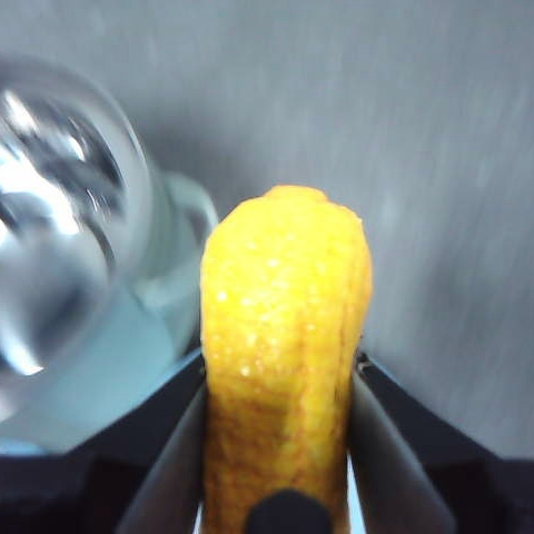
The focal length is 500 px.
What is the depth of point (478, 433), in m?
0.327
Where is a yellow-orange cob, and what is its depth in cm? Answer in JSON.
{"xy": [285, 346], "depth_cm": 9.8}
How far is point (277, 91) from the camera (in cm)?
45.6
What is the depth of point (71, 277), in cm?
36.0
